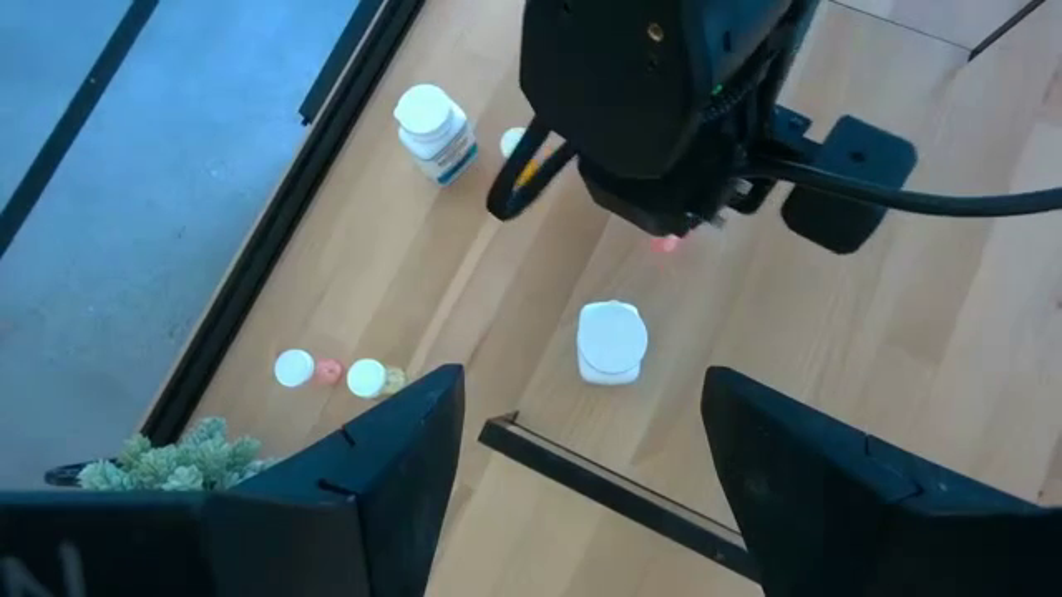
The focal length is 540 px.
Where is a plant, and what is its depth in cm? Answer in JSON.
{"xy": [204, 463], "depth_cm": 33.2}
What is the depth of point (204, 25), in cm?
147.9
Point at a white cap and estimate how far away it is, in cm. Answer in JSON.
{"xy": [292, 367], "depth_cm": 38.6}
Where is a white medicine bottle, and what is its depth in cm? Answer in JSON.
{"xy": [437, 135], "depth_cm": 39.6}
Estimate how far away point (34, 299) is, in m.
1.390
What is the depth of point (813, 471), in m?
0.069
